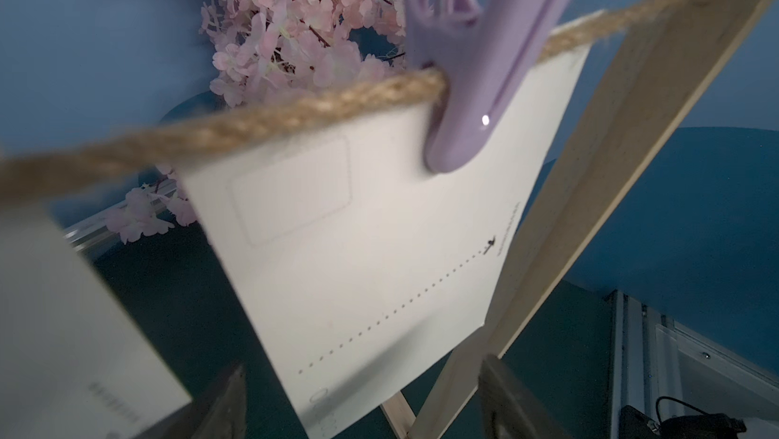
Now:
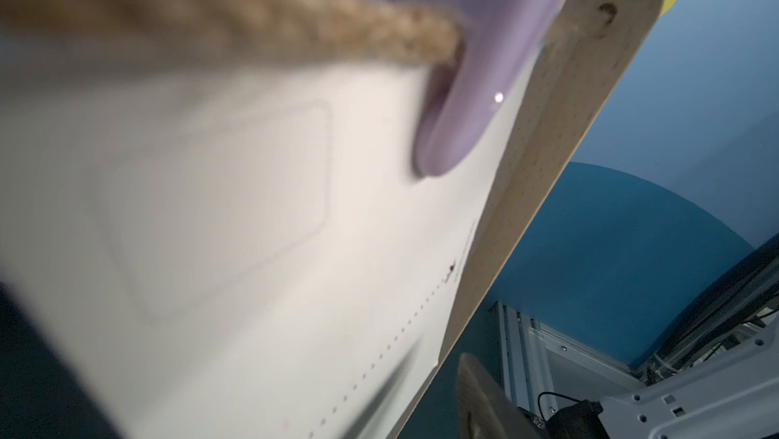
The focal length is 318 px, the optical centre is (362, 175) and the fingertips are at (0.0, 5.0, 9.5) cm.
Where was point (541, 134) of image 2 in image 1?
[623, 116]
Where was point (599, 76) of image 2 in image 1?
[700, 50]
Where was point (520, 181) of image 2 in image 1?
[601, 164]
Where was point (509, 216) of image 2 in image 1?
[586, 200]
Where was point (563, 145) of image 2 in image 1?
[652, 128]
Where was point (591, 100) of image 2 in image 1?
[688, 78]
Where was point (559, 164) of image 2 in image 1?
[646, 147]
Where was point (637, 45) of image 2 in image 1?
[751, 12]
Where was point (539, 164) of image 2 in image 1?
[623, 146]
